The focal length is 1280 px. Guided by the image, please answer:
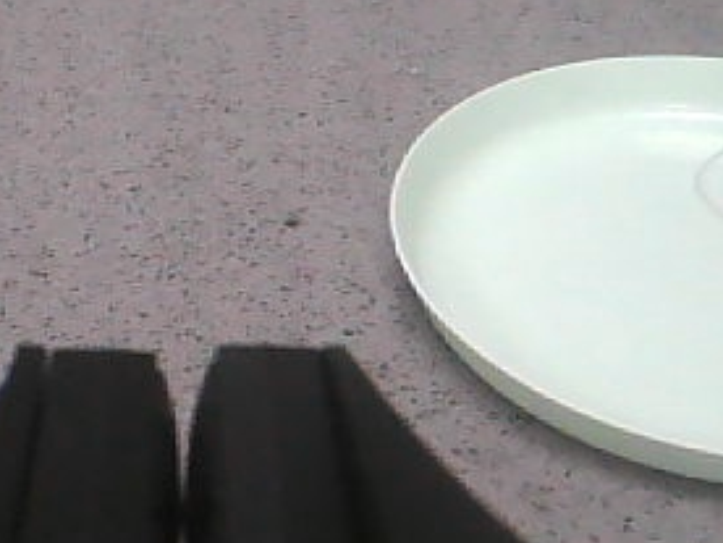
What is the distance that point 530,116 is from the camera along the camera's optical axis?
1.460 feet

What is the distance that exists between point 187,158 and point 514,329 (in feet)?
0.446

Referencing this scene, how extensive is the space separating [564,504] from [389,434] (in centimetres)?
23.7

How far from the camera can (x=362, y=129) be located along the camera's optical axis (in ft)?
1.504

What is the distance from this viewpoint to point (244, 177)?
0.437 meters

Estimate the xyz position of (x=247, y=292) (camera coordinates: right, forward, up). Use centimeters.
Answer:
(-3.4, 38.9, -0.6)

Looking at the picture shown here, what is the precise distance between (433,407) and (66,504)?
26.4 centimetres

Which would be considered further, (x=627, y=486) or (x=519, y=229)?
(x=519, y=229)

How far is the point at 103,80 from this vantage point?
1.597 ft

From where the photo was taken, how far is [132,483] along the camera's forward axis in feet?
0.309

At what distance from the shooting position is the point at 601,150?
443 millimetres

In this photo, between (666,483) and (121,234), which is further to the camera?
(121,234)

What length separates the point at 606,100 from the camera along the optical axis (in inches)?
17.91

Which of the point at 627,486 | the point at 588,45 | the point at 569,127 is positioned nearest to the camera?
the point at 627,486

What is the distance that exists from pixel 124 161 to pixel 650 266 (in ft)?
0.580

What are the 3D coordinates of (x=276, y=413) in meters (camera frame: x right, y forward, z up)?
(-0.007, 0.106, -0.011)

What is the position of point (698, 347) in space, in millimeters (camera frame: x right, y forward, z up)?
(90, 372, -20)

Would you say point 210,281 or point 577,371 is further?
point 210,281

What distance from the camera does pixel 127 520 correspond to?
90 millimetres

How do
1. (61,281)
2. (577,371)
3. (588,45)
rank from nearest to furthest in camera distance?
1. (577,371)
2. (61,281)
3. (588,45)

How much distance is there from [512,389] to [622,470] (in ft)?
0.104

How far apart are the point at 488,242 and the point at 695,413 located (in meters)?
0.083

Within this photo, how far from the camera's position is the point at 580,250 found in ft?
1.321
